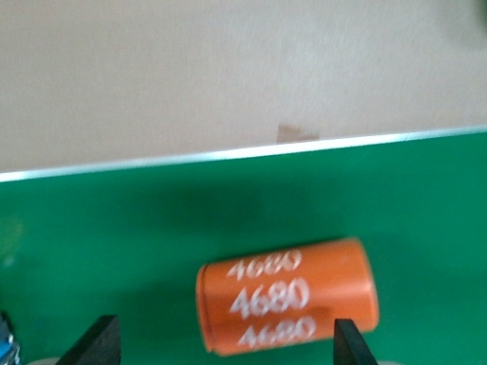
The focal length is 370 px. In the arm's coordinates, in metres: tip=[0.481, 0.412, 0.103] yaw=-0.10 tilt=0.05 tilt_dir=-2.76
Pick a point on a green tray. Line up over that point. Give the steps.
Green tray: at (451, 214)
Where the gripper would land: (232, 319)
Gap right in the image ~ 0.113 m
Gap up in the image ~ 0.044 m
Image right, in the arm's axes = (cos(yaw), sin(yaw)) = (cos(-0.10), sin(-0.10)) = (0.995, -0.100)
Image up, in the arm's axes = (-sin(yaw), cos(yaw)) = (0.100, 0.995)
Move = gap right * image right + gap up * image up = 0.113 * (0.995, -0.100) + 0.044 * (0.100, 0.995) = (0.117, 0.032) m
New position = tip + move = (0.481, 0.412) + (0.117, 0.032) = (0.598, 0.444) m
Distance to move = sqrt(0.117**2 + 0.032**2) = 0.121 m
Lined up already (within 0.02 m)? 0.121 >= 0.02, so no
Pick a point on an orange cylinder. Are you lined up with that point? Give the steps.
Orange cylinder: at (276, 299)
Where the gripper would land: (232, 319)
Gap right in the image ~ 0.021 m
Gap up in the image ~ 0.009 m
Image right, in the arm's axes = (cos(yaw), sin(yaw)) = (cos(-0.10), sin(-0.10)) = (0.995, -0.100)
Image up, in the arm's axes = (-sin(yaw), cos(yaw)) = (0.100, 0.995)
Move = gap right * image right + gap up * image up = 0.021 * (0.995, -0.100) + 0.009 * (0.100, 0.995) = (0.022, 0.007) m
New position = tip + move = (0.481, 0.412) + (0.022, 0.007) = (0.503, 0.419) m
Distance to move = sqrt(0.022**2 + 0.007**2) = 0.023 m
Lined up (within 0.02 m)? 0.023 >= 0.02, so no
